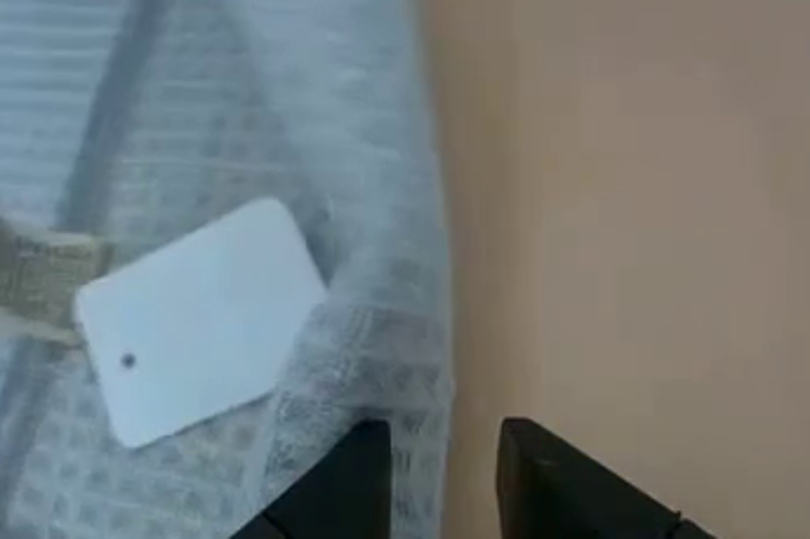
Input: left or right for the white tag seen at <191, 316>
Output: Left, no doubt.
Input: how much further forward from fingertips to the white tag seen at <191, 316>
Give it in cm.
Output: Roughly 5.0 cm.
